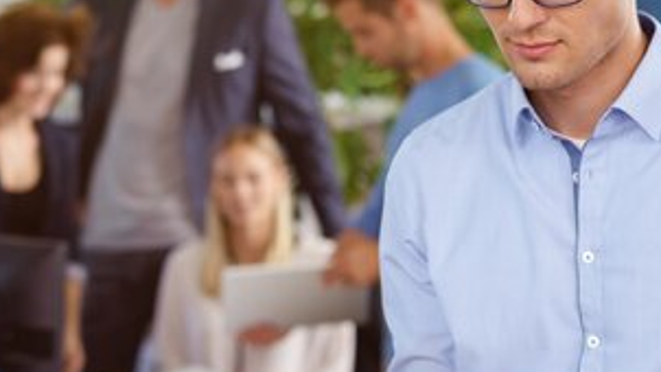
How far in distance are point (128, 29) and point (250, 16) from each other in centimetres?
30

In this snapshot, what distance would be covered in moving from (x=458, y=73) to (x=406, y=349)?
200 cm

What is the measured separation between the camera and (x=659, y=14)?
213 cm

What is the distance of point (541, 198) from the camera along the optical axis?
5.91 feet

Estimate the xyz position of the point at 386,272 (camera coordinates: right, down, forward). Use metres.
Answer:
(0.05, 0.08, 1.92)

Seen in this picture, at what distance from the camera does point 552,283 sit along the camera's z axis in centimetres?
178

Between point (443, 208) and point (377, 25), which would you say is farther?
point (377, 25)

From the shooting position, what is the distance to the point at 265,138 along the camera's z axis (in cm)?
420

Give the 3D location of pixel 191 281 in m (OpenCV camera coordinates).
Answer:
(-0.30, 0.20, 4.23)

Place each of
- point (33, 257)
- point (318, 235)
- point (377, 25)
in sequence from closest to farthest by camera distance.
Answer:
point (33, 257), point (377, 25), point (318, 235)

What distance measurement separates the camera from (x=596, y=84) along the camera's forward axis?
1.78m

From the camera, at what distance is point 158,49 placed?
4.61 meters

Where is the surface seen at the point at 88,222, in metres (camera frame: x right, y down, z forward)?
(-0.56, 0.08, 4.64)

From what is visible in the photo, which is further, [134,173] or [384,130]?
[384,130]

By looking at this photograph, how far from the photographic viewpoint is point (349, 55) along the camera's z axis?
19.6 ft

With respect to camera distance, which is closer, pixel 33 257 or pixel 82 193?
pixel 33 257

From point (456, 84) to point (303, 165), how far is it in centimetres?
90

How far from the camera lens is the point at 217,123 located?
4.52 m

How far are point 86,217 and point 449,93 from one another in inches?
45.8

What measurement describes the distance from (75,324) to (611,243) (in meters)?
2.58

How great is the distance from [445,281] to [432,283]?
1.3 inches

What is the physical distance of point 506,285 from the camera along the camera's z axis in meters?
1.80

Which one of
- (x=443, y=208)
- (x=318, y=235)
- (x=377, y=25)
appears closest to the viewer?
(x=443, y=208)
